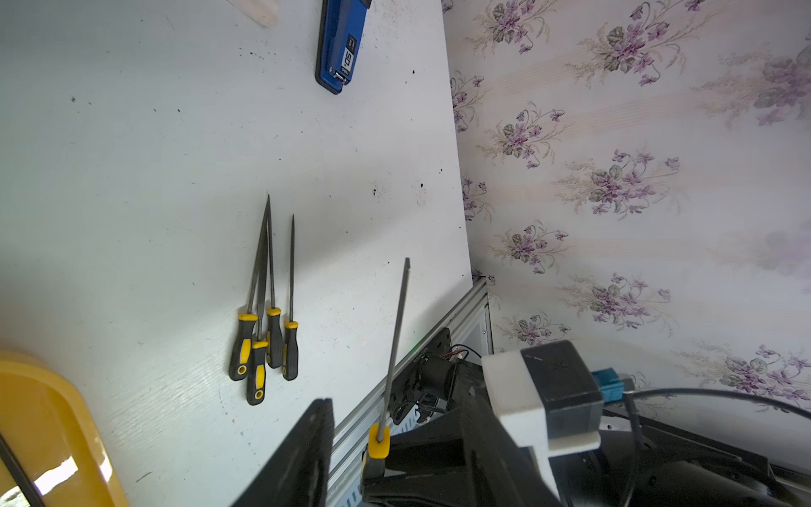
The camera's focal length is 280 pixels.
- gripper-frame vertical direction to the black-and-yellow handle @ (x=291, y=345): down
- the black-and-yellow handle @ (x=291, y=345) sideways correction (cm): left: 12.4
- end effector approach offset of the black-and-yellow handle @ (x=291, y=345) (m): 0.182
